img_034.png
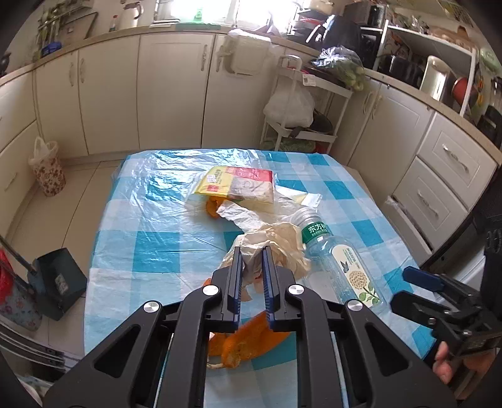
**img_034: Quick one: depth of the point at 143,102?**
798 mm

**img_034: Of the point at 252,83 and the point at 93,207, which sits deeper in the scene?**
The point at 252,83

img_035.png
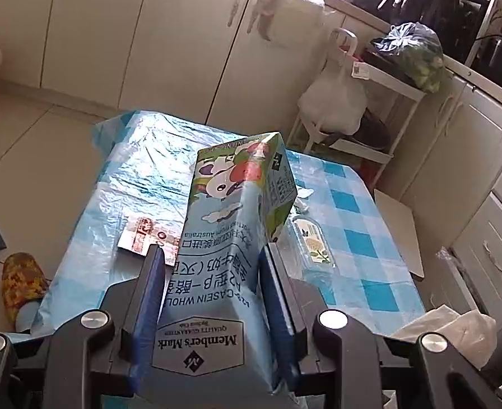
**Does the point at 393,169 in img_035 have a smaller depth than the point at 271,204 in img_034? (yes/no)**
No

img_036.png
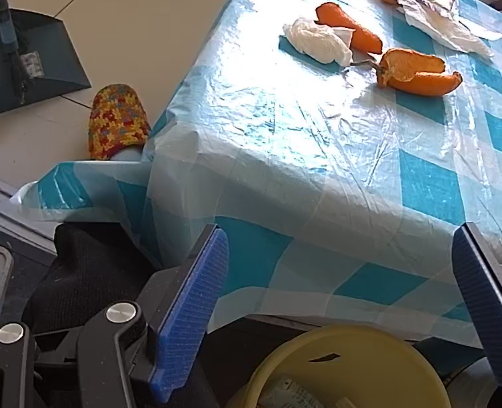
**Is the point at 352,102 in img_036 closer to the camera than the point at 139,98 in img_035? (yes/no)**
Yes

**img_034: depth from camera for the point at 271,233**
143 mm

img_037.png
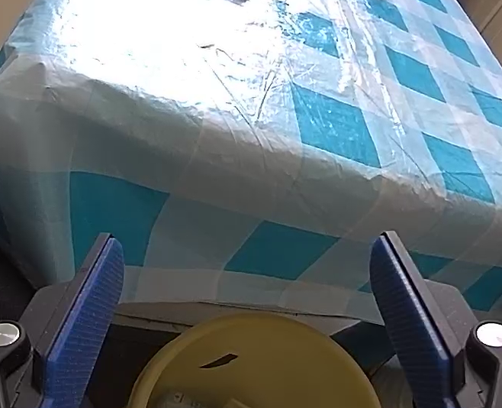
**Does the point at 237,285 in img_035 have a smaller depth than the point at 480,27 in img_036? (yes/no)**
Yes

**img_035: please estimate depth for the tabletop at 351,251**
538 mm

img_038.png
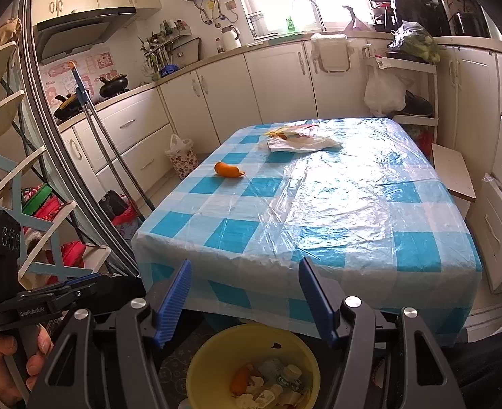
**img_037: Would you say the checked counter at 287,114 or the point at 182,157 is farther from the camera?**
The checked counter at 287,114

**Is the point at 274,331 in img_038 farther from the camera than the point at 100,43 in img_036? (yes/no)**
No

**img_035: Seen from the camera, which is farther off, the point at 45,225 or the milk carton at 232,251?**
The point at 45,225

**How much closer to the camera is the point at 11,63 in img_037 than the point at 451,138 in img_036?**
126 mm

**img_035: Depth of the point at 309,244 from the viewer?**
417 mm

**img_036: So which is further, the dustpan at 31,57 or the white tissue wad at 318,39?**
The dustpan

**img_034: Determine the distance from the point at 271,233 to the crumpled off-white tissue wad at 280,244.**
11 mm

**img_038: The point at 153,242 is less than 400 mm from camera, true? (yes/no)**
Yes

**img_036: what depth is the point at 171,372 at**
81 mm

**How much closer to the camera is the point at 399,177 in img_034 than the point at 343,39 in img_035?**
407 mm

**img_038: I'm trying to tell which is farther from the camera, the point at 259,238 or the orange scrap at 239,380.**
The orange scrap at 239,380

